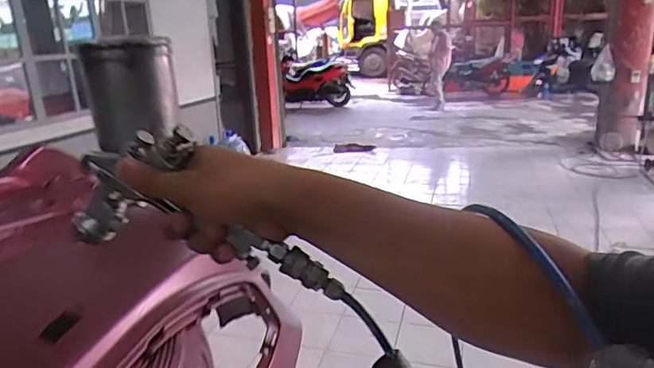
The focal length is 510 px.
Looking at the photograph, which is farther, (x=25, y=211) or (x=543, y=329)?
(x=25, y=211)

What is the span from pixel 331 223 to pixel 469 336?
0.438 ft

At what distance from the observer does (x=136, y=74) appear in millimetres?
426

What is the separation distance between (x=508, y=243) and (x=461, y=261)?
3.7 centimetres

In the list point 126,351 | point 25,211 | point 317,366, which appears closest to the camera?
point 126,351

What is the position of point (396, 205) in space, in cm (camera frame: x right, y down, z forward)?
(5.3, 1.7, 38.3)

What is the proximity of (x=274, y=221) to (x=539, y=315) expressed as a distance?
0.200m

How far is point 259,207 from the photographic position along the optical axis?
1.227 ft

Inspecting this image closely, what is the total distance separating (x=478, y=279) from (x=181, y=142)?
24.0 centimetres

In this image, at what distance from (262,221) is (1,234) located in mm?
493

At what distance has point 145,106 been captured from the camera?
1.434ft

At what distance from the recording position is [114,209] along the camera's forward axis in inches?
16.56

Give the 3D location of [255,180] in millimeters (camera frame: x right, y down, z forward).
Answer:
(-52, -3, 373)

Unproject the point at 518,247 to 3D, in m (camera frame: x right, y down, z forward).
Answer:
(0.138, 0.045, 0.364)

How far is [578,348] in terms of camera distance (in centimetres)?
35.2

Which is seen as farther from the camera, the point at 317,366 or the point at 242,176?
the point at 317,366

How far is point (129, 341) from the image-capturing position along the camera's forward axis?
1.934ft

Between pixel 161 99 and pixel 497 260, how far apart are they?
30.8 centimetres

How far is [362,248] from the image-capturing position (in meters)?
0.377

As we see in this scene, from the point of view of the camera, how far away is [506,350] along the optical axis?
37.4cm

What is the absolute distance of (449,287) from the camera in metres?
0.371

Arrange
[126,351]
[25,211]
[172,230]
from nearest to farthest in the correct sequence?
[172,230] → [126,351] → [25,211]

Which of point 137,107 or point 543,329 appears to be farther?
point 137,107
